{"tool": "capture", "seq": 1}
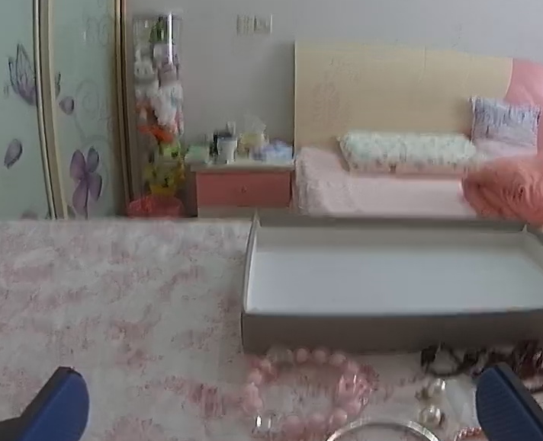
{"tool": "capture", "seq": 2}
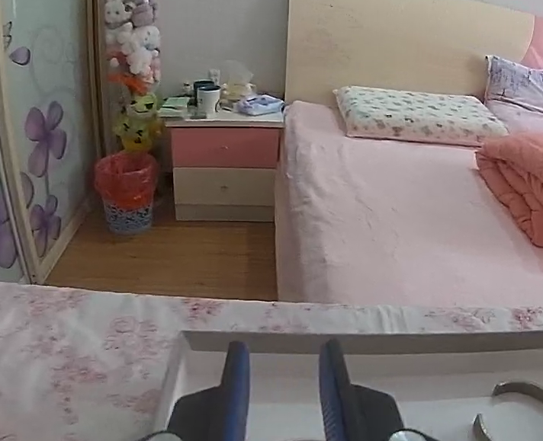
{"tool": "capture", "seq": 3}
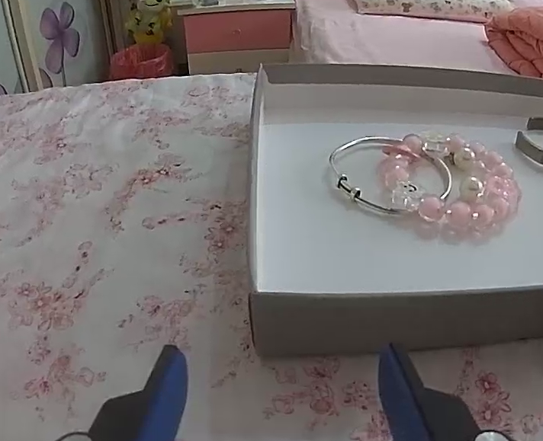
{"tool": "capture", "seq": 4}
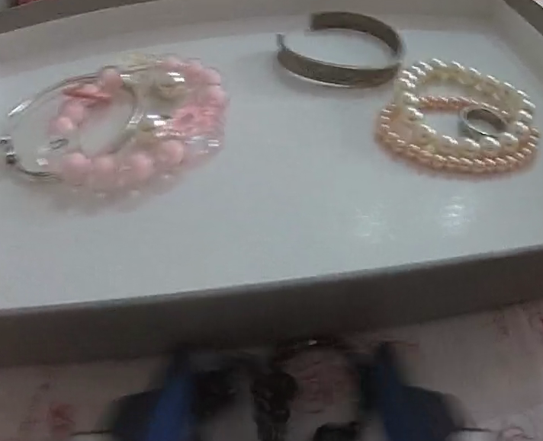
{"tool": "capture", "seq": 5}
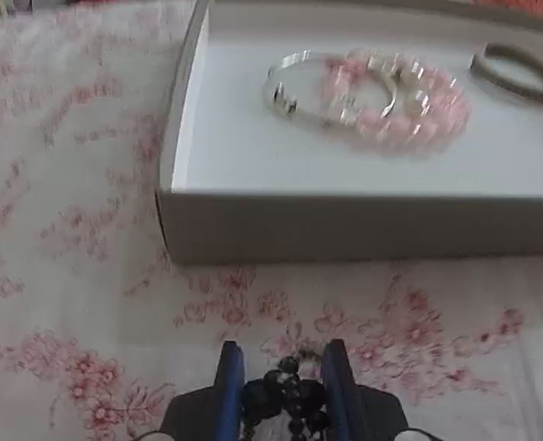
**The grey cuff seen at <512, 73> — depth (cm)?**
about 28 cm

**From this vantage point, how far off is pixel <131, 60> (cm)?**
about 27 cm

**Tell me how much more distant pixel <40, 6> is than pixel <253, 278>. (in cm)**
about 136 cm

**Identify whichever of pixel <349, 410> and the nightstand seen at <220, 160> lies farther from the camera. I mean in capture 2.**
the nightstand seen at <220, 160>

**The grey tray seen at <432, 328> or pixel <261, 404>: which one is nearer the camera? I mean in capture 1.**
pixel <261, 404>

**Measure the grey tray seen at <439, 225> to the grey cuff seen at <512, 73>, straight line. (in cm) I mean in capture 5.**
about 19 cm

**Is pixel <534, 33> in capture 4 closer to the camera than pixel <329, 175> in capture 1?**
yep

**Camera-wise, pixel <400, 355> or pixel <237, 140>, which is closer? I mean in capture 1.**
pixel <400, 355>

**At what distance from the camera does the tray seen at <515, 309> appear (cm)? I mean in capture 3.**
about 15 cm

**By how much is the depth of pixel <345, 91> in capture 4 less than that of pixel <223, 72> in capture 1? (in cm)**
209 cm

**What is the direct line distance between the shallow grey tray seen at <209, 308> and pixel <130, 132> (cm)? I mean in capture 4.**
about 11 cm

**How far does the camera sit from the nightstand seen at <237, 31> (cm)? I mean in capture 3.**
about 179 cm

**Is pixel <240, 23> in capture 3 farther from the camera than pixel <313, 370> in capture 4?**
yep

